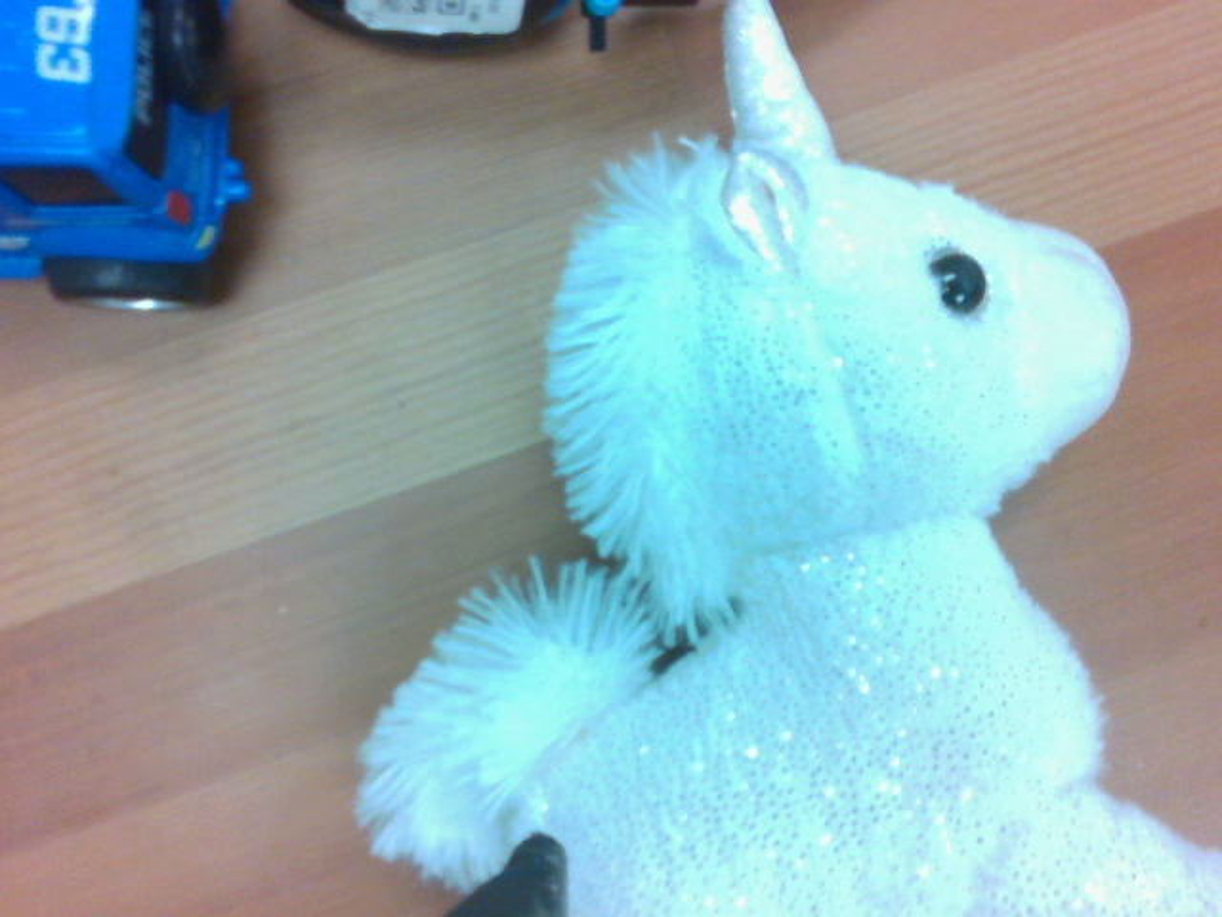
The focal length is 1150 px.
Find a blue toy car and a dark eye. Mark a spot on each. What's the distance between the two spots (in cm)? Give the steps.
Blue toy car: at (121, 180), depth ≈ 19.2 cm
Dark eye: at (961, 276), depth ≈ 19.6 cm
Gap across the image ≈ 14.0 cm
Depth gap = 19.6 − 19.2 = 0.4 cm
Total distance = √(gap across the image² + depth gap²) = √(14.0² + 0.4²) = 14.0 cm
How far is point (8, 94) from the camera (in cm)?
18.3
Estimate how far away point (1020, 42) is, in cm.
25.0
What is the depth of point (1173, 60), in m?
0.252
